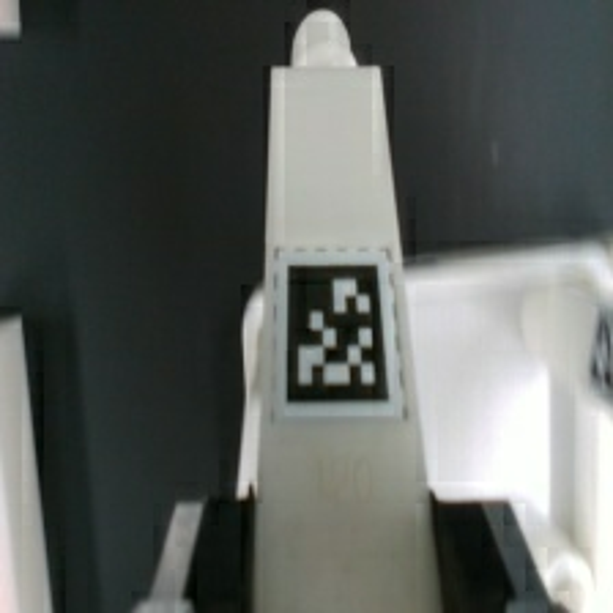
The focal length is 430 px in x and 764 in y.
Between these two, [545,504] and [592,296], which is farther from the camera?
[545,504]

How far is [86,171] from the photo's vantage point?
25.9 centimetres

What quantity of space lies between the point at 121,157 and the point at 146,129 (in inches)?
0.69

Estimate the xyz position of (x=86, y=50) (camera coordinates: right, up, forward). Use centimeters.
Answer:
(-13.2, 8.3, 25.4)

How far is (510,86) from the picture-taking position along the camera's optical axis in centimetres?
26.2

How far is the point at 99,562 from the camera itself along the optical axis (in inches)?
10.87

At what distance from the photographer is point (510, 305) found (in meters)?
0.270

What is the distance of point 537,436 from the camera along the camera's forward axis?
27.5cm

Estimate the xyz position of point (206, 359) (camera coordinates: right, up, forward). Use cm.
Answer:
(-6.5, -2.0, 26.9)

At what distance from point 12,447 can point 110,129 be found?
0.396ft

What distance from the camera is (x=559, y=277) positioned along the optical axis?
0.885 ft

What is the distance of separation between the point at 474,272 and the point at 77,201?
0.242 m

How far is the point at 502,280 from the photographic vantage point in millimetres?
269

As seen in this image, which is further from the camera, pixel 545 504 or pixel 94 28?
pixel 545 504

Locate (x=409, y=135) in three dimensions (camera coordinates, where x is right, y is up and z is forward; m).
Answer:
(0.060, 0.057, 0.263)

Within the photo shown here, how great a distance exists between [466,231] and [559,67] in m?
0.078

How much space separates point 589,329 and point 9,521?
1.120 ft

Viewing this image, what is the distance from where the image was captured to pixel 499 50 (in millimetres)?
261

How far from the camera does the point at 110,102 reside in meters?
0.256

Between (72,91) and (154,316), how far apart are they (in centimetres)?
8.7
